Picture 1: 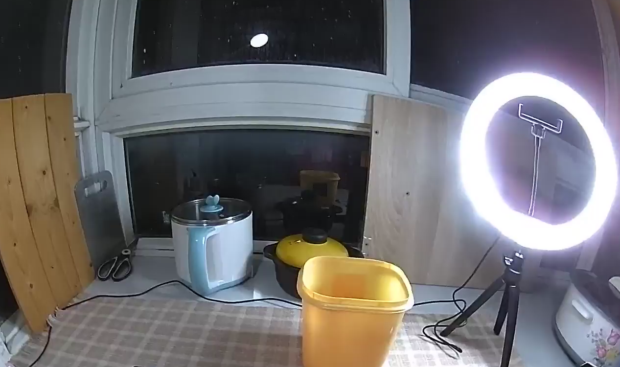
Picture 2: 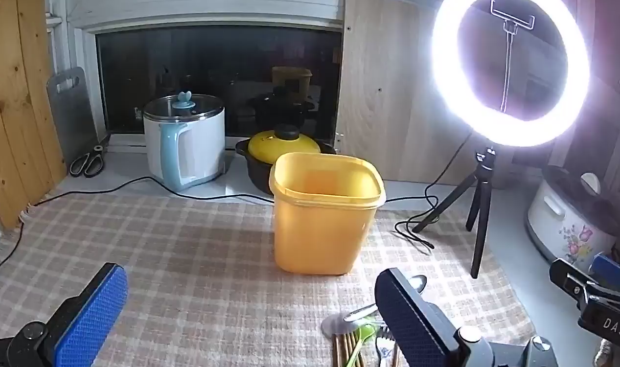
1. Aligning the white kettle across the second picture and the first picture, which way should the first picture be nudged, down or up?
Up
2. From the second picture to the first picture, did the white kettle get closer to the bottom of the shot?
Yes
